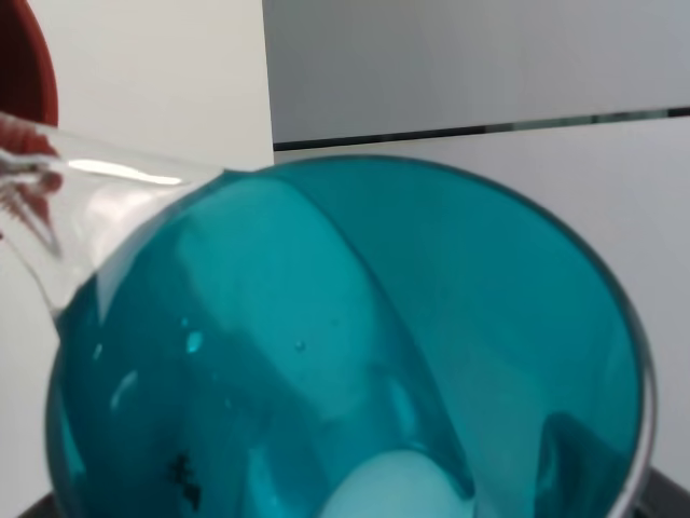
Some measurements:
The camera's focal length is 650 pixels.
[INFO] camera-nearest of the surface at (149,92) and the surface at (666,53): The surface at (149,92)
[INFO] depth to the surface at (107,108): 28.4 cm
[INFO] distance from the surface at (107,108) to the surface at (151,138): 2.5 cm
[INFO] measured depth of the surface at (648,96): 35.6 cm
[INFO] the surface at (137,133) range from camera: 29.8 cm
[INFO] the surface at (151,138) depth: 30.4 cm
